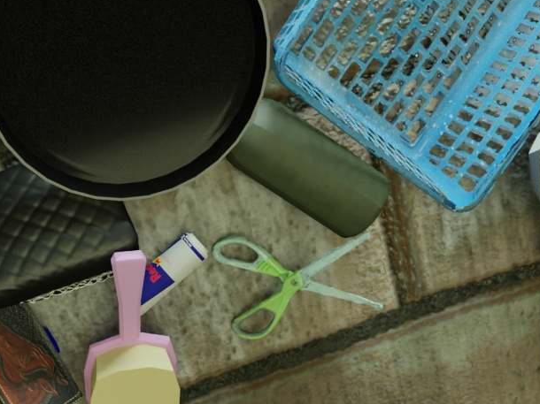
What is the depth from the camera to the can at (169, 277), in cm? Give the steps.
Opposite edges: (140, 308), (207, 250)
True span across the view ≈ 8.6 cm
Apparent span = √((207 − 140)² + (308 − 250)²) = 89 px
Focal length ≈ 810 px
Distance from the camera = focal length × true span ÷ apparent span = 810 × 8.6 ÷ 89 = 78.3 cm
